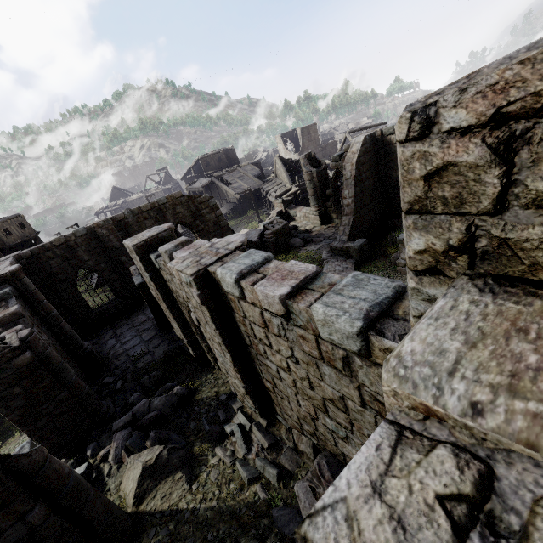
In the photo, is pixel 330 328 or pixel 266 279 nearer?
pixel 330 328

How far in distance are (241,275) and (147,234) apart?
6.25 m

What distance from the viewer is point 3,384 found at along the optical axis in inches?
285

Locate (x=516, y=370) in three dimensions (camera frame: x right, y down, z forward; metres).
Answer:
(0.71, 0.29, 0.79)

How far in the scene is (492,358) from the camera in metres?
0.85

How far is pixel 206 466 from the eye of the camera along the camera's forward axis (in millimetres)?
6710

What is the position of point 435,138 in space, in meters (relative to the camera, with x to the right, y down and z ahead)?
(0.65, -0.53, 1.08)

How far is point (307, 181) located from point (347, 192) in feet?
19.2

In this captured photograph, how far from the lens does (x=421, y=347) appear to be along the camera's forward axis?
95 centimetres

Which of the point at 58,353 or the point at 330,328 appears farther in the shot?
the point at 58,353

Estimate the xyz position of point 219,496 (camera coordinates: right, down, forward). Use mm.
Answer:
(-1134, 4914, 5945)

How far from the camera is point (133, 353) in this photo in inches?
535

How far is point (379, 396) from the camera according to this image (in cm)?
300

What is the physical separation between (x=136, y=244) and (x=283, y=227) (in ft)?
39.6

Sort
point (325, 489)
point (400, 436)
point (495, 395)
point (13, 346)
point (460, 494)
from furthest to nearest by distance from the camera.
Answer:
point (13, 346)
point (325, 489)
point (400, 436)
point (495, 395)
point (460, 494)

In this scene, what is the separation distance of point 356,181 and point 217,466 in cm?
1449

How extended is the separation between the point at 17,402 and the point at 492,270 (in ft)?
35.4

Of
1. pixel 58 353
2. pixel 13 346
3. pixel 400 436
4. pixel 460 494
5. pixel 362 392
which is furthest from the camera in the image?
pixel 58 353

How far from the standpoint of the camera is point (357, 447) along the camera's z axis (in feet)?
13.7

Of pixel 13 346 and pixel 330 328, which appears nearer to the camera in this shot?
pixel 330 328

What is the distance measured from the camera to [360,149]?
49.2 feet

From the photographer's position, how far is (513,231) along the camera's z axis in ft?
3.47

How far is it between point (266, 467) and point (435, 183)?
6807mm
